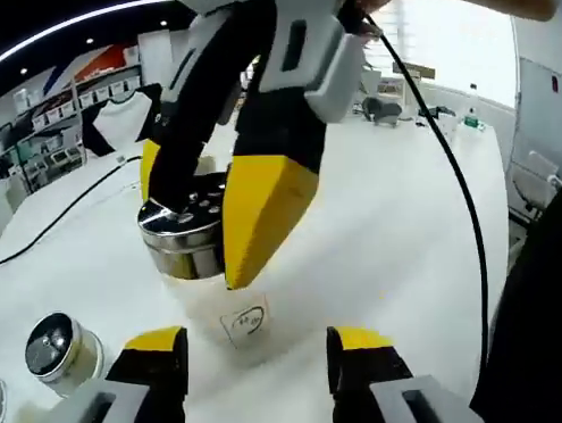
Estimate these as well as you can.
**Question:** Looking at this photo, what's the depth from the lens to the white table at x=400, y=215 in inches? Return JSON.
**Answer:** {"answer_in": 11.1}

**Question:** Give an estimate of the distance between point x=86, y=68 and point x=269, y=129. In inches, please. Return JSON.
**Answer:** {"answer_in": 206.8}

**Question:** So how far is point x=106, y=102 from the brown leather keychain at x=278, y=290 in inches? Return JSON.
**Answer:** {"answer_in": null}

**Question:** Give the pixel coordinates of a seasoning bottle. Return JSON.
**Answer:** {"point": [182, 235]}

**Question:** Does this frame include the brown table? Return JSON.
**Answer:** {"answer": false}

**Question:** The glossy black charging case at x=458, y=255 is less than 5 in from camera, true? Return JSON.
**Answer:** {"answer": null}

